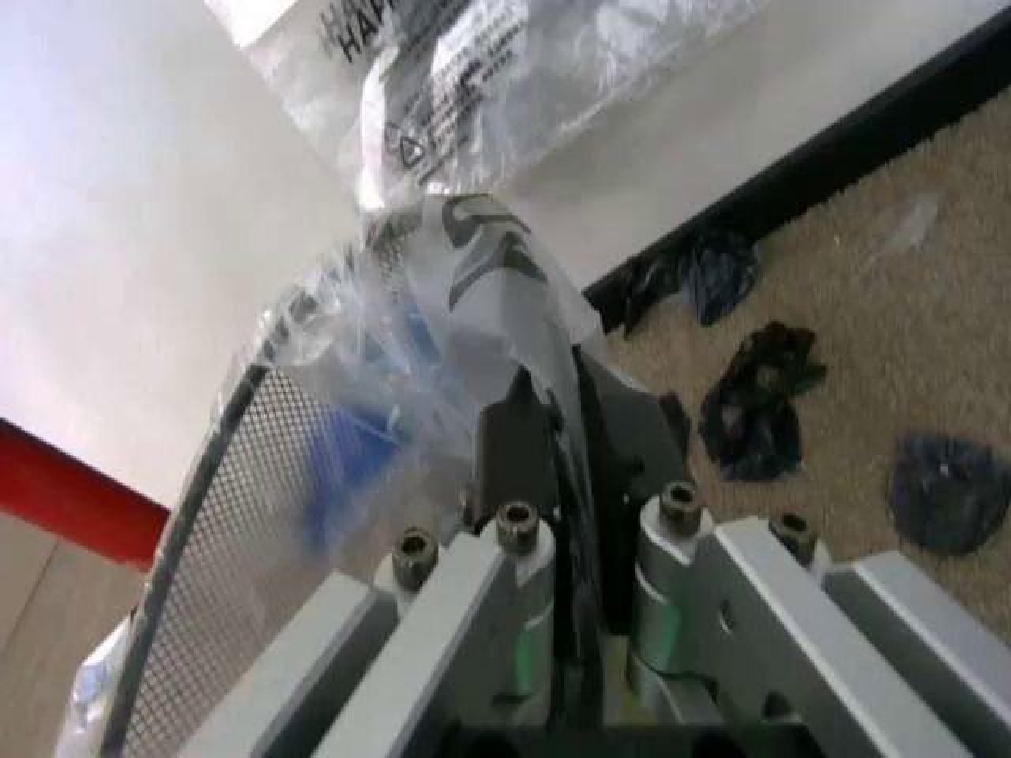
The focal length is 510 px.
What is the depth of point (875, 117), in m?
0.40
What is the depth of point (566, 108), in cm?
32.1
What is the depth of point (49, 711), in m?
1.31
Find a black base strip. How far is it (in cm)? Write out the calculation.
Position in the image: (967, 71)
Opposite edges: (794, 148), (827, 197)
Size in pixels = √((827 - 794)² + (197 - 148)²) = 59 px
True size ≈ 4.7 cm
Depth = focal length · true size / size in pixels = 510 · 4.7 / 59 = 40.6 cm
